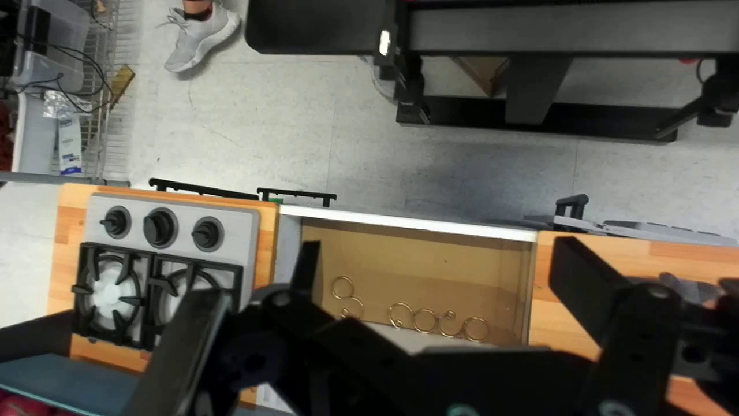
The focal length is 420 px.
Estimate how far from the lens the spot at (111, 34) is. 144.3 cm
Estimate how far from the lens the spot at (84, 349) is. 67.3 cm
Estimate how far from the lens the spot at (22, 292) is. 157.9 cm
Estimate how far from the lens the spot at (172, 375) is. 8.6 cm
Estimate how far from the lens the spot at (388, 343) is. 8.9 cm
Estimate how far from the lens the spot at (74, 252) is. 68.9 cm
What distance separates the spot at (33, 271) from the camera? 156.3 cm
